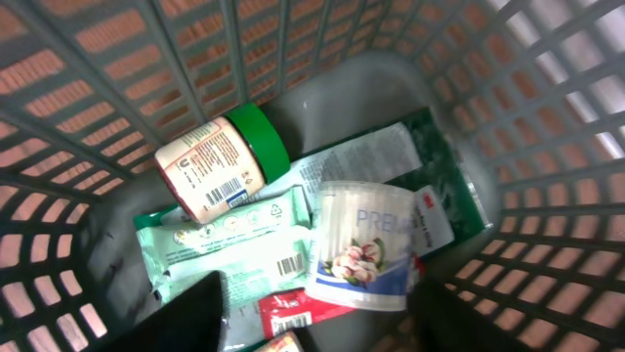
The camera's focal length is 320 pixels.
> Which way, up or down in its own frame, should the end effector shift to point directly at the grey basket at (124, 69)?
up
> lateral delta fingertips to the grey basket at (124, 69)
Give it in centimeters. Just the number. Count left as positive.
9.2
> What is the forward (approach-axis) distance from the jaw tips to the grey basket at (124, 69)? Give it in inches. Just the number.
3.5
